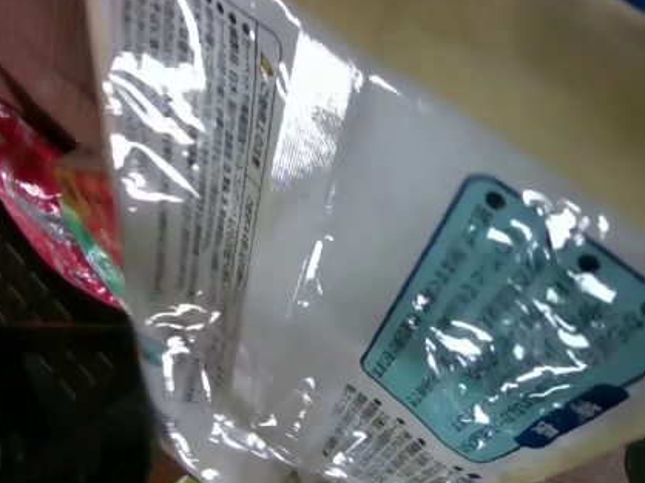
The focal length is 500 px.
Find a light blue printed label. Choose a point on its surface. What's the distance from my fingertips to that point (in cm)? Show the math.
Where the fingertips would meet: at (390, 429), depth ≈ 9.5 cm
Light blue printed label: at (528, 324), depth ≈ 7.2 cm
Forward = object depth - fingertip depth = 7.2 - 9.5 = -2.3 cm
Right of the fingertips ≈ 2.0 cm
Down from the fingertips ≈ -2.3 cm
Distance = √(forward² + right² + down²) = √((-2.3)² + 2.0² + (-2.3)²) = 3.8 cm
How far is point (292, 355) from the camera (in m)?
0.106
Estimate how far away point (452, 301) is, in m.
0.077
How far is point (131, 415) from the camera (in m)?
0.088
